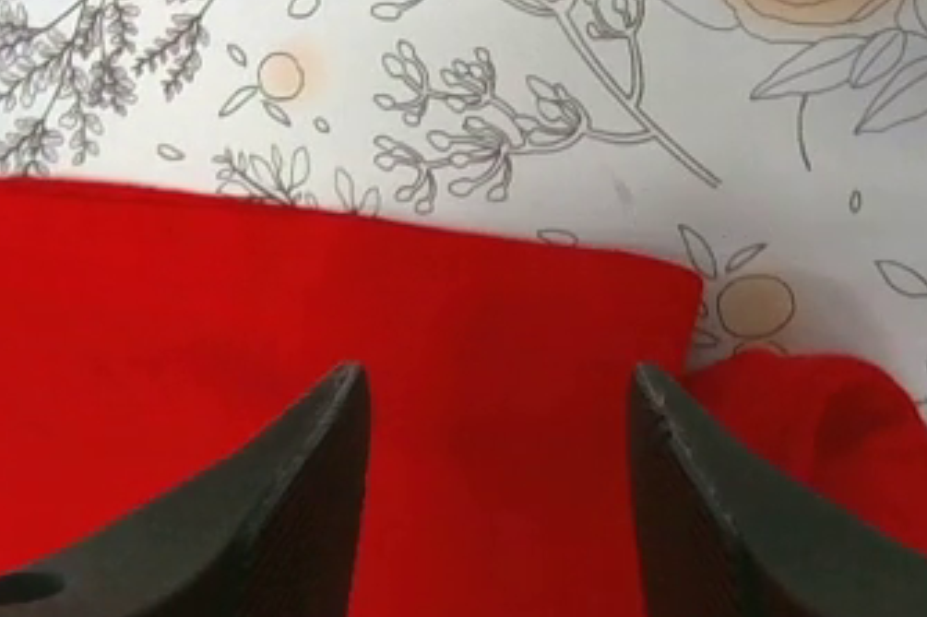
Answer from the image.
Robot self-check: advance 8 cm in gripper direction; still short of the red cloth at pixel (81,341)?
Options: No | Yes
No
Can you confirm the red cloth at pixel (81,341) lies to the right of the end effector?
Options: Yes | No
No
